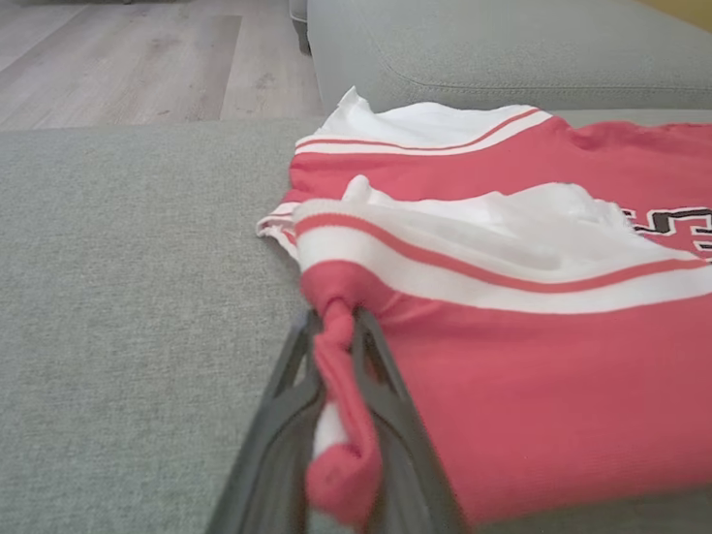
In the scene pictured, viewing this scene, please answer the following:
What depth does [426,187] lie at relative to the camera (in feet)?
0.76

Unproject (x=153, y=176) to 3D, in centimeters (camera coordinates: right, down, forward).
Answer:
(-11.1, -4.9, 25.5)

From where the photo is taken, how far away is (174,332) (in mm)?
163

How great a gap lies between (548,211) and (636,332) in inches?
2.64

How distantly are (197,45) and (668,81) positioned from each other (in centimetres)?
156.0

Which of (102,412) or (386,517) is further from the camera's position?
(102,412)

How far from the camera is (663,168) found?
0.27 metres

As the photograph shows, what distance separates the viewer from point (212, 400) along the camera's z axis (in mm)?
143

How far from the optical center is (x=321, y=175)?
244 millimetres

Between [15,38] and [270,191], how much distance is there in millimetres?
2051

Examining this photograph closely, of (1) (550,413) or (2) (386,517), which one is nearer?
(2) (386,517)

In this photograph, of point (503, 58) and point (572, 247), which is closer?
point (572, 247)

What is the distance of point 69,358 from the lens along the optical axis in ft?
0.50

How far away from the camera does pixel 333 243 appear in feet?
0.34

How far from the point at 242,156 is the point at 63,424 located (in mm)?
183

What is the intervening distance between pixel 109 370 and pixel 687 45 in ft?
2.44

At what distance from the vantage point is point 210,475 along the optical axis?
0.414 feet

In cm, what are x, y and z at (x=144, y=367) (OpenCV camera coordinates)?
(-7.0, 3.3, 15.2)

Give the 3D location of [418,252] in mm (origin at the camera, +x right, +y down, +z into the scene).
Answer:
(16, -4, 124)

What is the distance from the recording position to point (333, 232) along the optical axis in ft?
0.35

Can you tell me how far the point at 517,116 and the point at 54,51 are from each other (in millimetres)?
1817

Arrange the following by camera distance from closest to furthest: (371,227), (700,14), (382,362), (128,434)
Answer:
1. (382,362)
2. (371,227)
3. (128,434)
4. (700,14)

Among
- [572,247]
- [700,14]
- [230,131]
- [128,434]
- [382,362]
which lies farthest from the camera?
[700,14]
